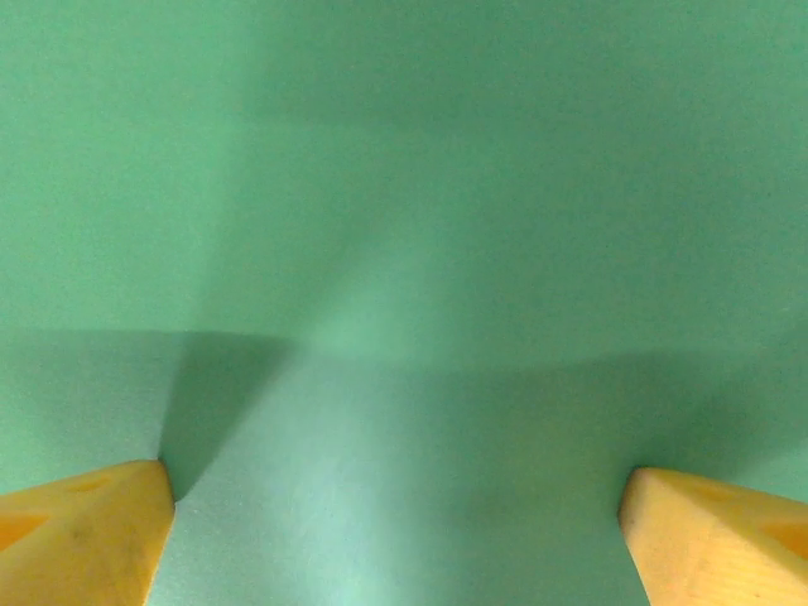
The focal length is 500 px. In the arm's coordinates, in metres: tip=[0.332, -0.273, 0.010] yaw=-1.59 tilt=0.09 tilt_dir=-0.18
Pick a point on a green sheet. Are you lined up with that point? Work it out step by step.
Green sheet: pixel (413, 270)
Going straight down, the gripper lands at: (400, 488)
Error right in the picture: about 0.002 m
Error up in the picture: about 0.044 m
Picture right, in the arm's axes = (cos(yaw), sin(yaw)) = (cos(-1.59), sin(-1.59)) = (-0.019, -1.000)
Picture up, in the arm's axes = (-sin(yaw), cos(yaw)) = (1.000, -0.019)
Move = error right * picture right + error up * picture up = 0.002 * (-0.019, -1.000) + 0.044 * (1.000, -0.019) = (0.044, -0.003) m
Goal = tip + move = (0.332, -0.273) + (0.044, -0.003) = (0.376, -0.276) m
Distance to move = sqrt(0.044^2 + (-0.003)^2) = 0.044 m
Lined up (within 0.02 m)? 0.044 >= 0.02, so no
